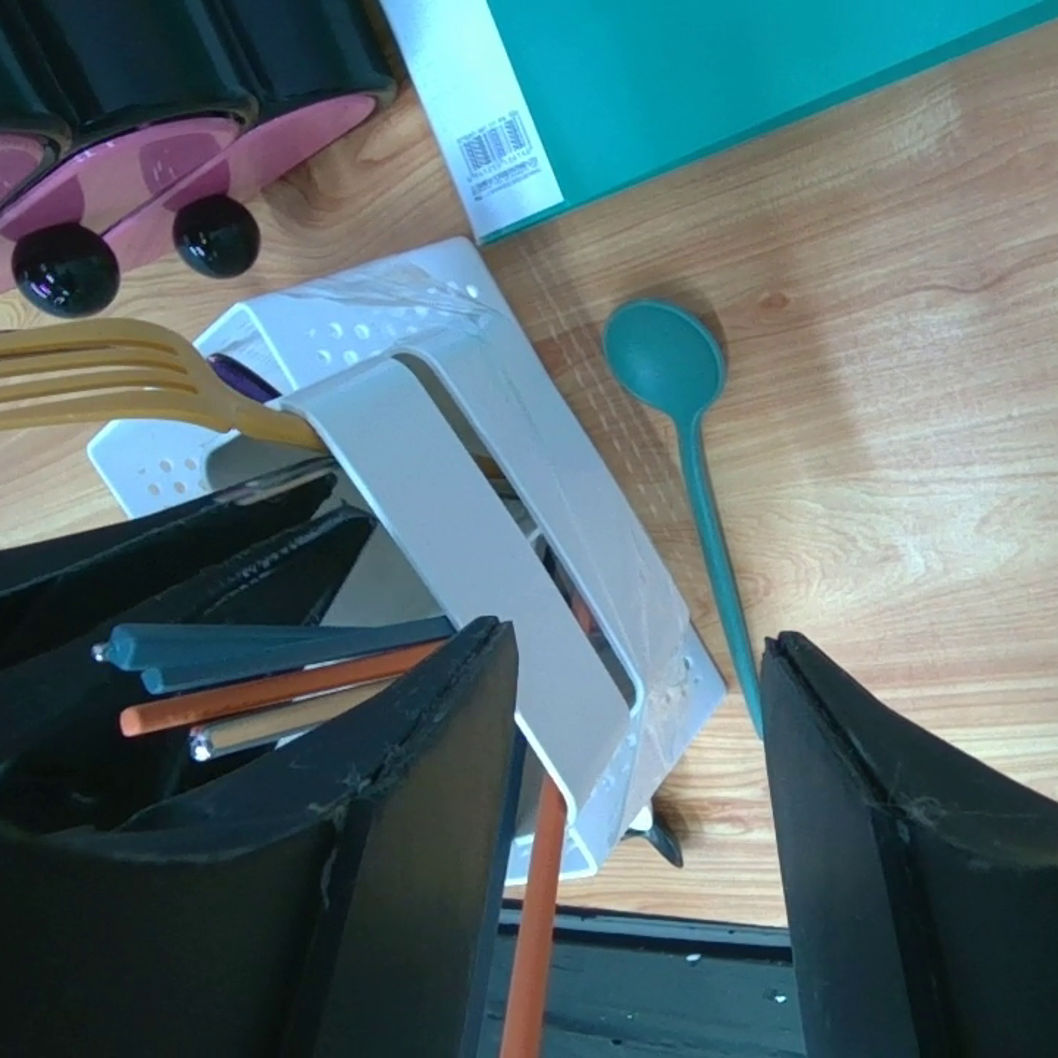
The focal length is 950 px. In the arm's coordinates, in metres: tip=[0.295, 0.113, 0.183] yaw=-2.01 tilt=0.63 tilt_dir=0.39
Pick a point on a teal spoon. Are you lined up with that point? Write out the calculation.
Teal spoon: pixel (694, 475)
Where the gripper would land if it went straight down: (911, 352)
Gap right in the image ≈ -0.068 m
Gap up in the image ≈ -0.052 m
Image right, in the arm's axes = (cos(yaw), sin(yaw)) = (cos(-2.01), sin(-2.01)) = (-0.425, -0.905)
Image up, in the arm's axes = (-sin(yaw), cos(yaw)) = (0.905, -0.425)
Move = gap right × image right + gap up × image up = -0.068 × (-0.425, -0.905) + (-0.052) × (0.905, -0.425) = (-0.018, 0.084) m
New position = tip + move = (0.295, 0.113) + (-0.018, 0.084) = (0.277, 0.197) m
Distance to move = √((-0.018)² + 0.084²) = 0.086 m
Lined up (within 0.02 m)? 0.086 ≥ 0.02, so no
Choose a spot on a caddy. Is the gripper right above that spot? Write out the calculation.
Caddy: pixel (440, 507)
Where the gripper would land if it went straight down: (911, 352)
Gap right in the image ≈ -0.081 m
Gap up in the image ≈ -0.016 m
Image right, in the arm's axes = (cos(yaw), sin(yaw)) = (cos(-2.01), sin(-2.01)) = (-0.425, -0.905)
Image up, in the arm's axes = (-sin(yaw), cos(yaw)) = (0.905, -0.425)
Move = gap right × image right + gap up × image up = -0.081 × (-0.425, -0.905) + (-0.016) × (0.905, -0.425) = (0.020, 0.080) m
New position = tip + move = (0.295, 0.113) + (0.020, 0.080) = (0.315, 0.193) m
Distance to move = √(0.020² + 0.080²) = 0.082 m
Lined up (within 0.02 m)? 0.082 ≥ 0.02, so no
